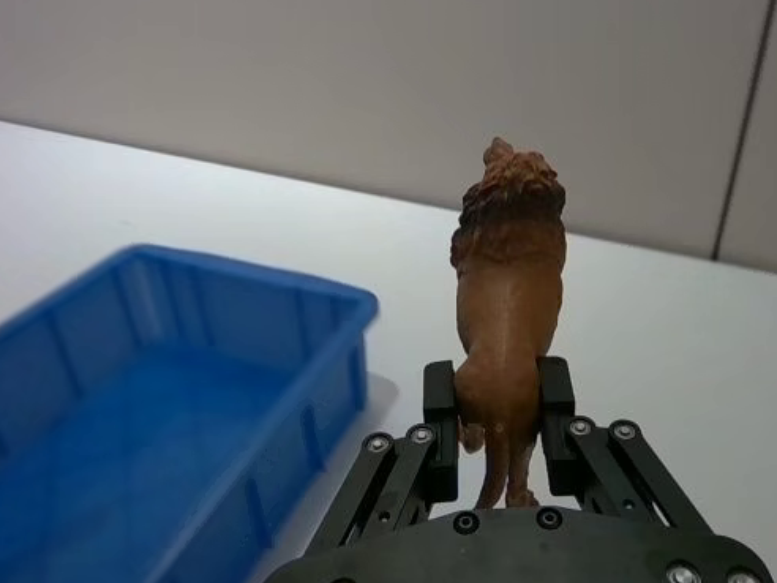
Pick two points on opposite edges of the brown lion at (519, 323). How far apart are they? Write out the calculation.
Actual size ≈ 2.6 cm
Edge pixels: (457, 323), (556, 323)
Size in the image = 556 − 457 = 99 px
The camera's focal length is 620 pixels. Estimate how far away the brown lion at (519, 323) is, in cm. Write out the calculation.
Distance = focal length × actual size ÷ size in the image = 620 × 2.6 ÷ 99 = 16.3 cm
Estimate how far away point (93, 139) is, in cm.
72.1
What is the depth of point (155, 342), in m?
0.41
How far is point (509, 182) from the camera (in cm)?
16.7
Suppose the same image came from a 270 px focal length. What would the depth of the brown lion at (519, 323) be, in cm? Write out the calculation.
Distance = focal length × actual size ÷ size in the image = 270 × 2.6 ÷ 99 = 7.1 cm
